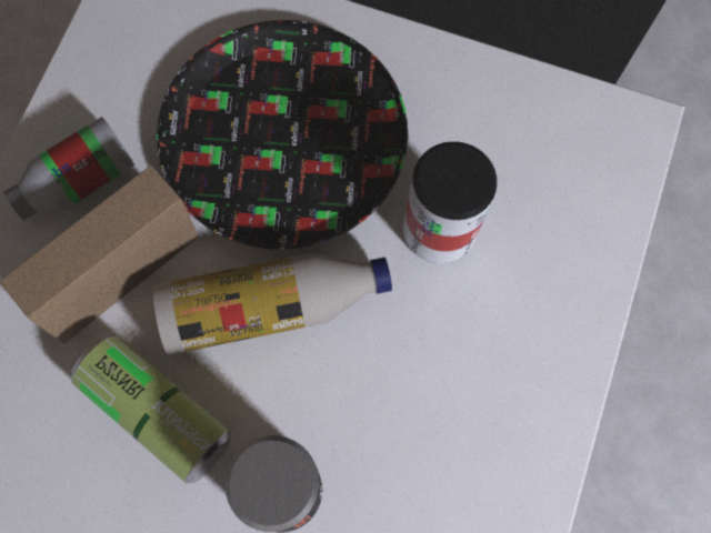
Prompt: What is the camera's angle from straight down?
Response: About 17 deg.

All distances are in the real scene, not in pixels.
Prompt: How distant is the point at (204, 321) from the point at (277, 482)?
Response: About 16.0 centimeters.

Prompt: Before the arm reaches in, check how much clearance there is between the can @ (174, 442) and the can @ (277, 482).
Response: About 2.4 centimeters.

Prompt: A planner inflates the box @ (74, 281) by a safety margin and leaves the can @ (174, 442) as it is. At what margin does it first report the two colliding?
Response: About 3.0 centimeters.

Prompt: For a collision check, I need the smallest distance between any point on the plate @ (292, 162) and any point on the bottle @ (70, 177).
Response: About 2.2 centimeters.

